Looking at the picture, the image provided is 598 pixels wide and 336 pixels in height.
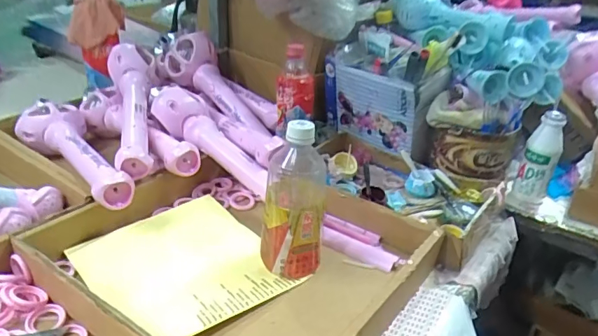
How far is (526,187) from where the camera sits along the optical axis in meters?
0.762

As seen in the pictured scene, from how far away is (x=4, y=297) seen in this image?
48.6cm

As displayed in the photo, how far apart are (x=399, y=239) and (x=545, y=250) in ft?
1.526

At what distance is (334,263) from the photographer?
60.6cm

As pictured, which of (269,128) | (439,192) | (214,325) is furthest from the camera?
(269,128)

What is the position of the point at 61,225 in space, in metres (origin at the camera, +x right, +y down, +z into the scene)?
(-0.281, 0.068, 0.568)

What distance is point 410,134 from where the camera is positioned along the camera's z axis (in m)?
0.782

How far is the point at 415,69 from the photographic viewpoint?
0.728 meters

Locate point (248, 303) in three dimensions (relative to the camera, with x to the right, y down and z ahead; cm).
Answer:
(-5.5, 14.8, 52.2)

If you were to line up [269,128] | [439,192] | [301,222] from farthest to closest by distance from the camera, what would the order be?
[269,128]
[439,192]
[301,222]

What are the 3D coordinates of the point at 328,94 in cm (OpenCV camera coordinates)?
(5.4, -13.5, 88.7)

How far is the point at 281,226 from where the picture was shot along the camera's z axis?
540 mm

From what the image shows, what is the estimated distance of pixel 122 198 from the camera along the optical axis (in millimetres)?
601

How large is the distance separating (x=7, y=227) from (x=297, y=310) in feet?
1.168

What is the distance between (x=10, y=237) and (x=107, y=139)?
33.2cm

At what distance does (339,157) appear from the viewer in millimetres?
811

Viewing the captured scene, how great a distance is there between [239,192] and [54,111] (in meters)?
0.332

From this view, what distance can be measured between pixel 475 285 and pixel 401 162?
0.271 m

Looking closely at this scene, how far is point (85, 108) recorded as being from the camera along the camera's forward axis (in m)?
0.852

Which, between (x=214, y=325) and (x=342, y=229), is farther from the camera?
(x=342, y=229)

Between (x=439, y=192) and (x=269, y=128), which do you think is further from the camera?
(x=269, y=128)

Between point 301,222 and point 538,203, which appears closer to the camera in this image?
point 301,222

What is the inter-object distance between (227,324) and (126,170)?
26.0 cm
